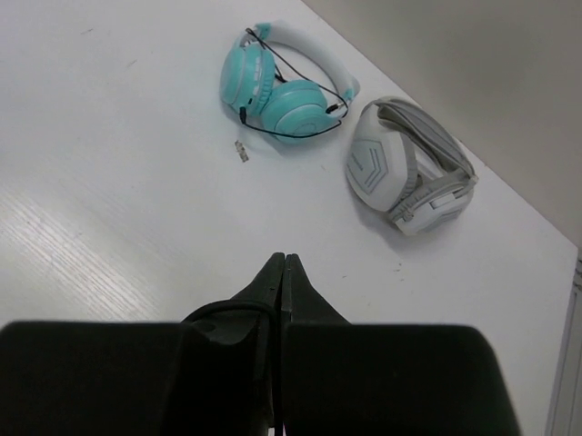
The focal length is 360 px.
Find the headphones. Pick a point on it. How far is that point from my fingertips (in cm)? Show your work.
Where the fingertips would meet: at (284, 261), depth ≈ 14.9 cm
Headphones: at (409, 170), depth ≈ 42.1 cm
Ahead = object depth - fingertip depth = 42.1 - 14.9 = 27.2 cm
Right of the fingertips ≈ 13.7 cm
Down from the fingertips ≈ -7.2 cm
Distance = √(ahead² + right² + down²) = √(27.2² + 13.7² + (-7.2)²) = 31.3 cm
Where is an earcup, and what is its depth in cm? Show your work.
Location: (294, 111)
Edges: (261, 117), (326, 101)
Span in pixels = √((326 - 261)² + (117 - 101)²) = 67 px
Actual span ≈ 8.4 cm
Distance from the camera = focal length × actual span / span in pixels = 360 × 8.4 / 67 = 45.1 cm
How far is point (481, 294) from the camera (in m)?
0.518
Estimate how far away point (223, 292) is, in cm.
38.4
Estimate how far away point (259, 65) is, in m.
0.417
